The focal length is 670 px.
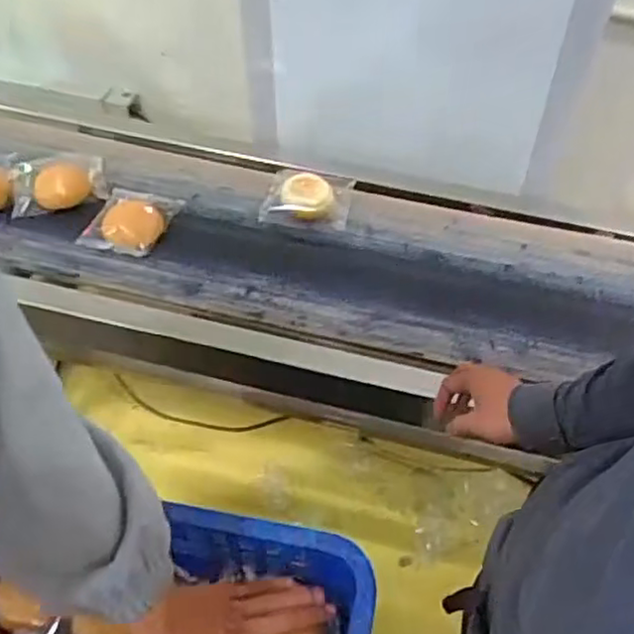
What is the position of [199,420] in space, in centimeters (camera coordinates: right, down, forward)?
(-27.0, 24.1, 160.4)

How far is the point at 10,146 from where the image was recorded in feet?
3.971

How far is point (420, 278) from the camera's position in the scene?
37.52 inches

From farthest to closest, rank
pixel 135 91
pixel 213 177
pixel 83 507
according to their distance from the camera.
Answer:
pixel 135 91 → pixel 213 177 → pixel 83 507

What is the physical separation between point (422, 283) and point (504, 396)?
0.324 meters

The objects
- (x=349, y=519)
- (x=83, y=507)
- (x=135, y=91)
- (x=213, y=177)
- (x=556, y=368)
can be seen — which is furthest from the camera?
(x=135, y=91)

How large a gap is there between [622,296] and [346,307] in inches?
15.08

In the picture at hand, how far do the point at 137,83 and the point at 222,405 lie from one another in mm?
1132

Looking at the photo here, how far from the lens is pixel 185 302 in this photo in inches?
37.29

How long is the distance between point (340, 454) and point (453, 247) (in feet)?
2.451

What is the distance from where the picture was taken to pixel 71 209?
106.3 centimetres

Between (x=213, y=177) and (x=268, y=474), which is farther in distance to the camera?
(x=268, y=474)

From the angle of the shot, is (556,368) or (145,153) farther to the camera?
(145,153)

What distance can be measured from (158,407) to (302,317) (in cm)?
79.1

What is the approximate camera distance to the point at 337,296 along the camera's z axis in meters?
0.941

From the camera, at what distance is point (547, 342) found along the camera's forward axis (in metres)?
0.863

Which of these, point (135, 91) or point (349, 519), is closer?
point (349, 519)

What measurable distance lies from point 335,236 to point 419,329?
0.644 ft

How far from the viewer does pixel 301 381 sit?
87.3 centimetres

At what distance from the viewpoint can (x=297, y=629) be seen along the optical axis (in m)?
0.613

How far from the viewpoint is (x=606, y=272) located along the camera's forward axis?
93.8 cm

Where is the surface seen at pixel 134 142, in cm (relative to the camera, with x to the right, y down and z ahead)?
(-31.1, -30.0, 118.4)

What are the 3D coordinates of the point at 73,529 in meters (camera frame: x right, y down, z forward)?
(-0.188, 0.165, 0.544)
